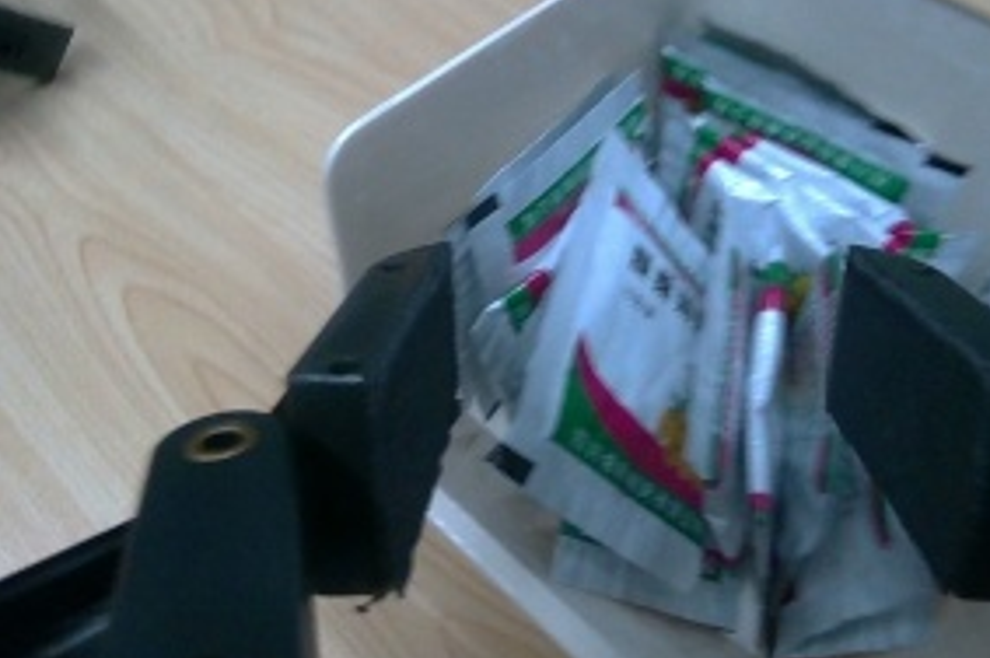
The longest side of the packet located at (599, 432) is approximately 83 mm.
The range from the camera to the packet located at (599, 432) is 150 mm.
